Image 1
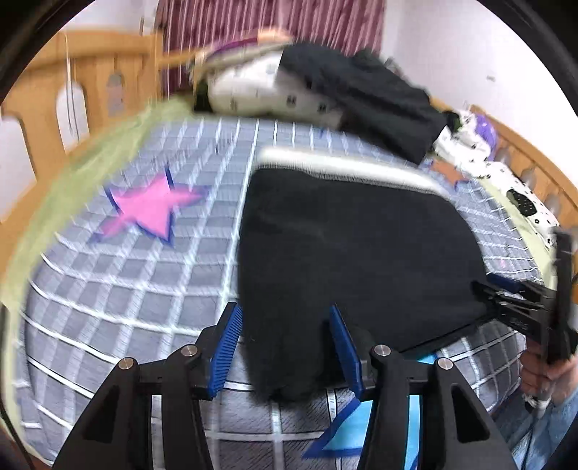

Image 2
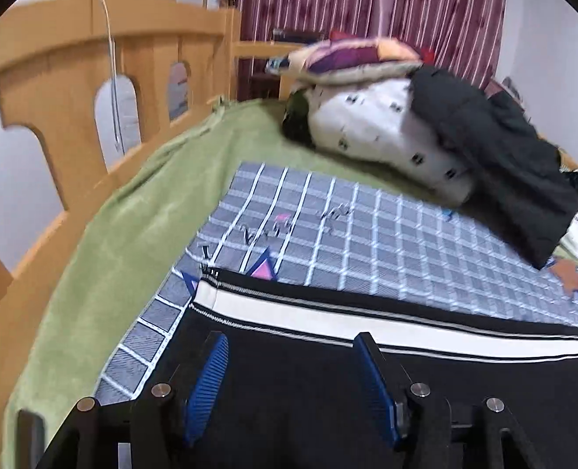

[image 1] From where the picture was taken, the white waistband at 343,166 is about 27.2cm away.
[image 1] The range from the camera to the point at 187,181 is 30.4cm.
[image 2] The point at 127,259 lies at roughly 32.5cm from the camera.
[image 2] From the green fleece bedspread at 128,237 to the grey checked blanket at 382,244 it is 38.8cm.
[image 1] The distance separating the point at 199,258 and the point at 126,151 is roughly 38.9cm.
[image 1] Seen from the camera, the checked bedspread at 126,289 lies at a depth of 17.2cm.
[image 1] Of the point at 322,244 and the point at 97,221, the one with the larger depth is the point at 97,221.
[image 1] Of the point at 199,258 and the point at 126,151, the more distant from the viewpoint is the point at 126,151.
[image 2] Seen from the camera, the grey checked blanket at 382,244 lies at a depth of 40.0cm.
